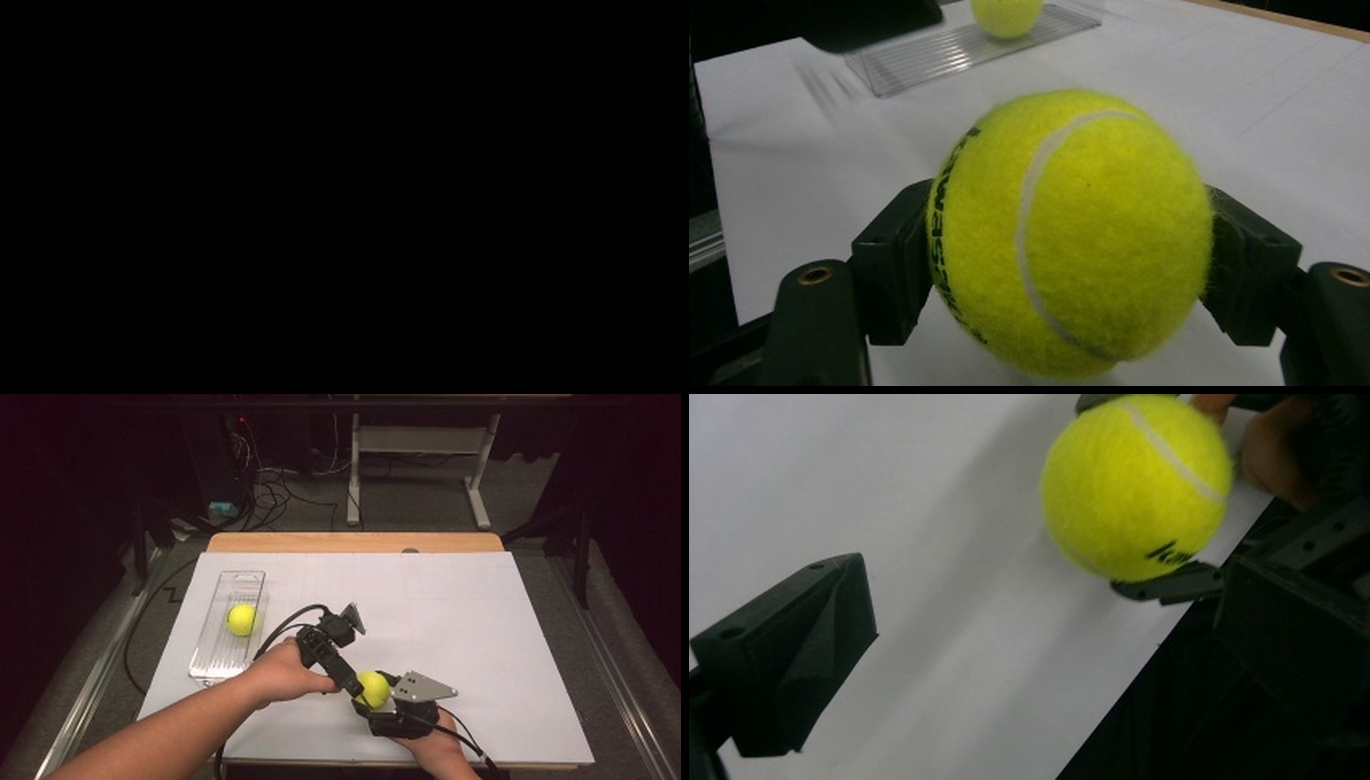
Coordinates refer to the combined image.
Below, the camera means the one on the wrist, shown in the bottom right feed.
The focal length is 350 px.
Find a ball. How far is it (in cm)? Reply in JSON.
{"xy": [1136, 484], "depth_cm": 10.5}
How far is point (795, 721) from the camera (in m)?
0.06
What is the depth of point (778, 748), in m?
0.06
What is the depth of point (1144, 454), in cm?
10.4
